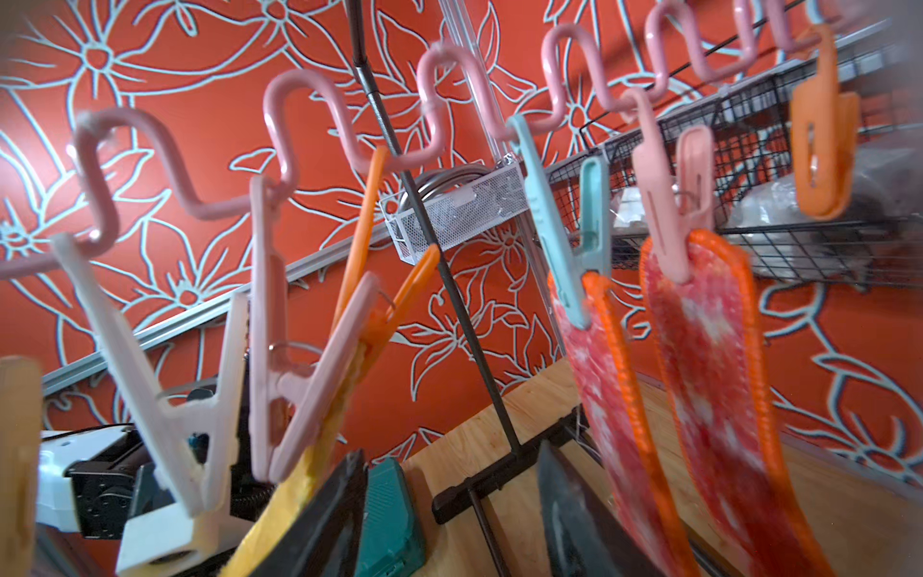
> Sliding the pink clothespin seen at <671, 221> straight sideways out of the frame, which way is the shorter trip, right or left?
Right
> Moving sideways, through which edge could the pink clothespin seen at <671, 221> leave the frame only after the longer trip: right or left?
Left
